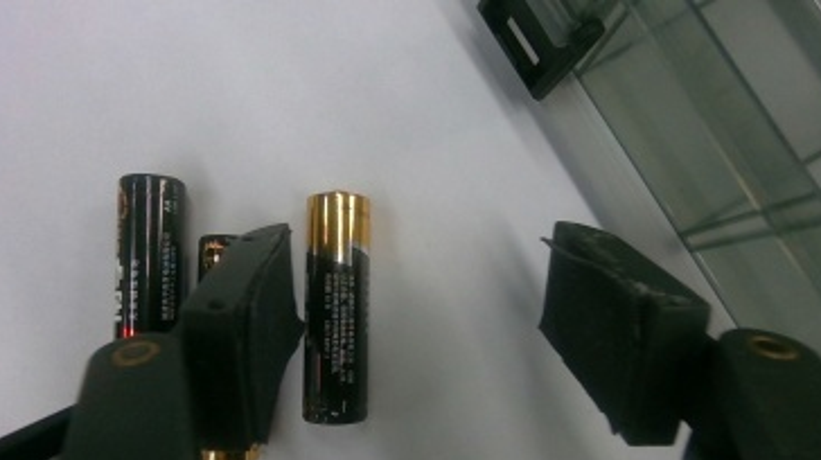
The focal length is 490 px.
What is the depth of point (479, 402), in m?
0.112
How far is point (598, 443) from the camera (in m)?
0.111
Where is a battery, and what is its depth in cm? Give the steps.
Position in the image: (337, 253)
Edges: (334, 423), (338, 193)
Size in the image = √((338 - 334)² + (423 - 193)²) = 230 px
Physical size ≈ 4.9 cm
Distance from the camera = focal length × physical size / size in the image = 490 × 4.9 / 230 = 10.4 cm
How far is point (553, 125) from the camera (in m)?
0.117
